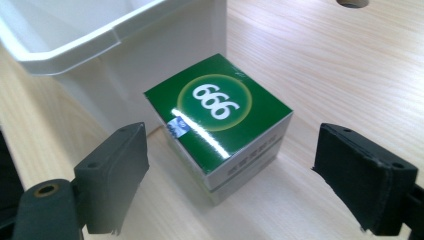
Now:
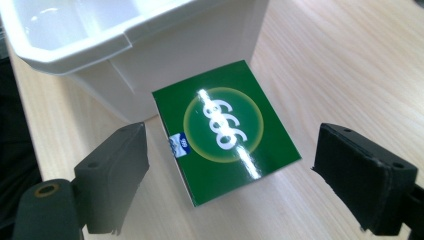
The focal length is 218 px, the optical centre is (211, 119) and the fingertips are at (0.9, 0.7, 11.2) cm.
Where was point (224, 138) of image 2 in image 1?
[218, 111]
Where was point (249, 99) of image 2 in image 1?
[232, 79]
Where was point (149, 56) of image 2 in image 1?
[136, 57]
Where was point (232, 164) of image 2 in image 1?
[231, 129]
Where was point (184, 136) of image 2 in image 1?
[181, 119]
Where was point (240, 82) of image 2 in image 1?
[222, 68]
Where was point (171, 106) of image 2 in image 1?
[163, 99]
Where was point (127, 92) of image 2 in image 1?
[116, 96]
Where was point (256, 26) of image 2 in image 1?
[222, 27]
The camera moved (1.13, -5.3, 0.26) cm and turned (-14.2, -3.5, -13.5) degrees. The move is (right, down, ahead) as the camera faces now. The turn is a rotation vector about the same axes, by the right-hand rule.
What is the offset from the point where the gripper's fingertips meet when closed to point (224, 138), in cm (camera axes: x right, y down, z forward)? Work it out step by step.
Same point in image 1: (218, 111)
Lens distortion: small
With the camera's turn undone = (218, 111) rotated by (14.2, 3.5, 13.5) degrees = (240, 59)
Shift in y = 59 − 138 = -79 px
Pixels from centre = 59 − 119 = -60 px
Depth = (focal length × move down − pixels from centre × move ahead) ÷ shift = (218 × (-5.3) − (-60) × 0.26) ÷ (-79) = (-1155.4 − (-15.6)) ÷ (-79) = -1139.8 ÷ (-79) = 14.4 cm
Right of the camera = (x − centre x) × depth ÷ focal length = (224 − 211) × 14.4 ÷ 218 = 0.9 cm
Down from the camera = (y − centre y) × depth ÷ focal length = (138 − 119) × 14.4 ÷ 218 = 1.3 cm
Offset = (right, down, depth) − fingertips = (0.9, 1.3, 14.4) − (0.9, 0.7, 11.2) = (0.0, 0.6, 3.2) cm
Is that point where the fingertips would close? no
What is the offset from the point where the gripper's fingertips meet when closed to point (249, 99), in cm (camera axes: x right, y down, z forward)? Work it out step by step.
Same point in image 1: (232, 79)
Lens distortion: small
With the camera's turn undone = (232, 79) rotated by (14.2, 3.5, 13.5) degrees = (264, 28)
Shift in y = 28 − 99 = -71 px
Pixels from centre = 28 − 119 = -91 px
Depth = (focal length × move down − pixels from centre × move ahead) ÷ shift = (218 × (-5.3) − (-91) × 0.26) ÷ (-71) = (-1155.4 − (-23.66)) ÷ (-71) = -1131.74 ÷ (-71) = 15.9 cm
Right of the camera = (x − centre x) × depth ÷ focal length = (249 − 211) × 15.9 ÷ 218 = 2.8 cm
Down from the camera = (y − centre y) × depth ÷ focal length = (99 − 119) × 15.9 ÷ 218 = -1.5 cm
Offset = (right, down, depth) − fingertips = (2.8, -1.5, 15.9) − (0.9, 0.7, 11.2) = (1.9, -2.2, 4.7) cm
Is that point where the fingertips would close? no
